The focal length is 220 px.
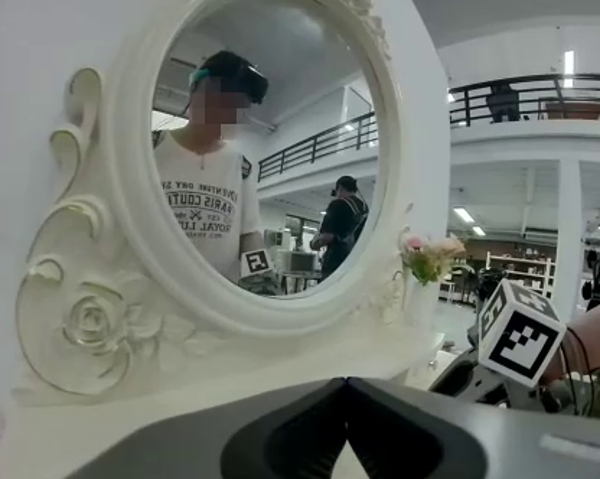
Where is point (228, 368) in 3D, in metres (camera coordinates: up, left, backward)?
(-0.161, 0.098, -0.251)

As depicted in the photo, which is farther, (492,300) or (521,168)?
(521,168)

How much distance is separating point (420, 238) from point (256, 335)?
0.51 meters

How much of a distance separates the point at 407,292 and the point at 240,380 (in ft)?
1.56

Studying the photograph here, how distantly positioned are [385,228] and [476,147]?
108.93 inches

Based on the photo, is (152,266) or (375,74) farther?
(375,74)

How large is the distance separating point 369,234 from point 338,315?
198 millimetres

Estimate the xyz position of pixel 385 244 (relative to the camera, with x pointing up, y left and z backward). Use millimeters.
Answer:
(-8, -183, -444)

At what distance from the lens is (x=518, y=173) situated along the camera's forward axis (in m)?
2.00

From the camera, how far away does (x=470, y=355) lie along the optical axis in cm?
19.3

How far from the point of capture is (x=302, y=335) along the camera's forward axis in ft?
1.00

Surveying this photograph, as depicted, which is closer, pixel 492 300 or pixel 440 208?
pixel 492 300

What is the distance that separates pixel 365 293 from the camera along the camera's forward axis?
1.322 feet

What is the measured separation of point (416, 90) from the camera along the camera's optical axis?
55.7 centimetres

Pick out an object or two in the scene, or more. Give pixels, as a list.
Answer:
- oval mirror (273, 140)

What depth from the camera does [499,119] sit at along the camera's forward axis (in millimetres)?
2012

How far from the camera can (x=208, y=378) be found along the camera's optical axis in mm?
234

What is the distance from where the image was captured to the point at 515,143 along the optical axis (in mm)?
1702
